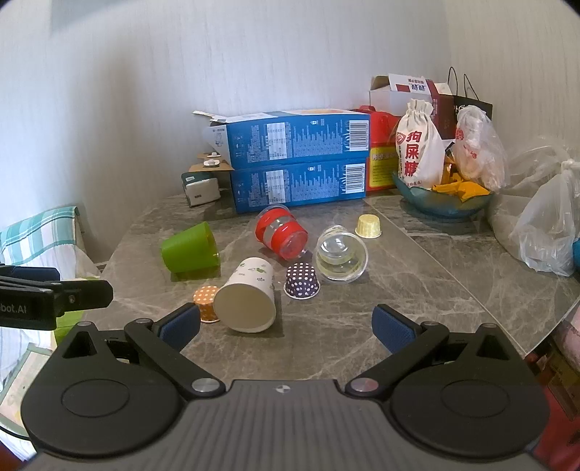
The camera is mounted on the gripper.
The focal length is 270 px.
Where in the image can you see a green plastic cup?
(x=190, y=251)

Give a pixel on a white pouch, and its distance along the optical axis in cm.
(x=420, y=148), 47 centimetres

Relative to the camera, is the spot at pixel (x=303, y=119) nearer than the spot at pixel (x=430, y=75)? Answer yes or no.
yes

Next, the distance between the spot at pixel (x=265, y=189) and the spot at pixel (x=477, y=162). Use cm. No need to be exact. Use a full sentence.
The vector from the spot at pixel (x=265, y=189) to the spot at pixel (x=477, y=162) has a length of 46 centimetres.

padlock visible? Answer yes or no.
no

